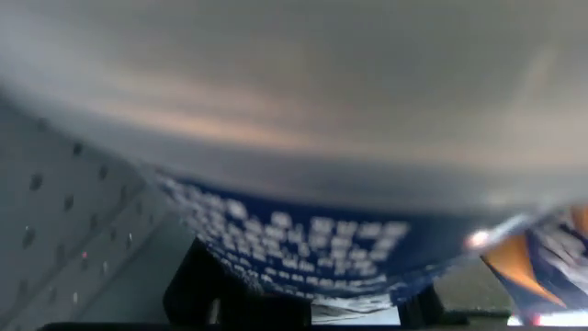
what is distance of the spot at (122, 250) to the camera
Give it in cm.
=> 23.0
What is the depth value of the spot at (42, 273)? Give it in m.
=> 0.186
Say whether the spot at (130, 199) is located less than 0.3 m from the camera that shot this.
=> Yes
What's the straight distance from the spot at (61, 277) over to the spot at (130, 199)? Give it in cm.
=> 6.5
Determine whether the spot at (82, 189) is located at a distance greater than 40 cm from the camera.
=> No
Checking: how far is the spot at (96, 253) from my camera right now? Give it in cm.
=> 21.1
